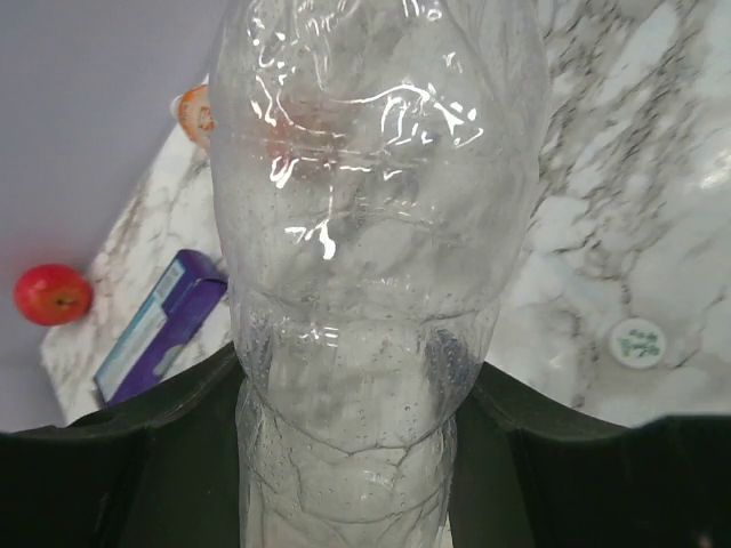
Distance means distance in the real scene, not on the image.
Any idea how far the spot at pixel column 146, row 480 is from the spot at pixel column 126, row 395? Around 47.2 cm
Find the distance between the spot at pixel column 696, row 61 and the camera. Around 27.8 cm
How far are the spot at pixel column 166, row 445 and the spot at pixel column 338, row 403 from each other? Around 2.9 cm
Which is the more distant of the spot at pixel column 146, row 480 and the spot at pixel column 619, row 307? The spot at pixel column 619, row 307
